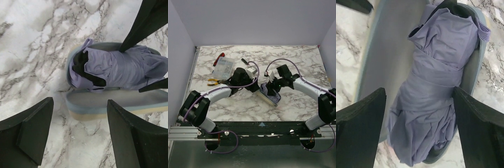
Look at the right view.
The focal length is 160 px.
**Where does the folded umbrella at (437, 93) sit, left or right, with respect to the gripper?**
Right

